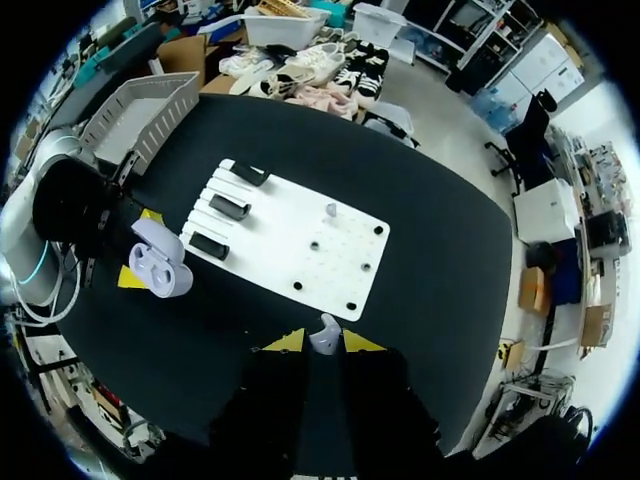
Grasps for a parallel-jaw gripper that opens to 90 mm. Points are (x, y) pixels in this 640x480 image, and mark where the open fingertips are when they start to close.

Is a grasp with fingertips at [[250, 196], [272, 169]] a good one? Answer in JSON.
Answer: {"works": true}

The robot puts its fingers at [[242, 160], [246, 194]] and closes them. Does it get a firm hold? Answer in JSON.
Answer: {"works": true}

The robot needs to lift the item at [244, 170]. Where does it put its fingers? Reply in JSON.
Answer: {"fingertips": [[244, 189], [258, 167]]}

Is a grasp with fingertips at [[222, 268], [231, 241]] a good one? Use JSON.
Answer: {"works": true}

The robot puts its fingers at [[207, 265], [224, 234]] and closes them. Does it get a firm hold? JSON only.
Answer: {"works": true}

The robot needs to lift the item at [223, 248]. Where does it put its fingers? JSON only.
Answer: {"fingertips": [[208, 262], [219, 235]]}

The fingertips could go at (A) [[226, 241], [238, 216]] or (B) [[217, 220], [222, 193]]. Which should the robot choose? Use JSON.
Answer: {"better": "B", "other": "finger_hits_object"}

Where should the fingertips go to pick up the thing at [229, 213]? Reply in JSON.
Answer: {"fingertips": [[226, 224], [238, 199]]}

